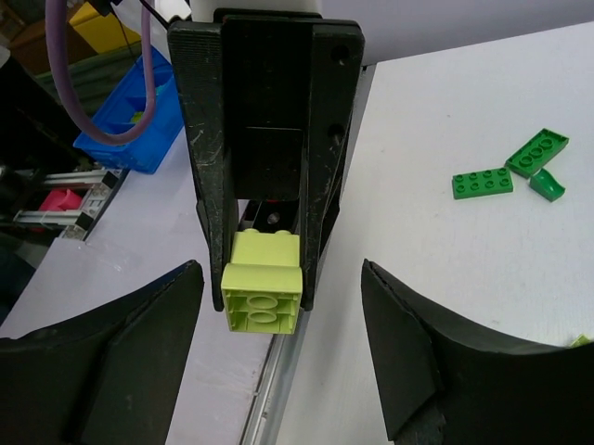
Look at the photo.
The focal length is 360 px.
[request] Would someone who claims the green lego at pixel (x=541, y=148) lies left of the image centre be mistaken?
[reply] yes
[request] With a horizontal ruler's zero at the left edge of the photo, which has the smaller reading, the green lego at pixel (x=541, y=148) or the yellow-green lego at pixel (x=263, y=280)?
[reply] the yellow-green lego
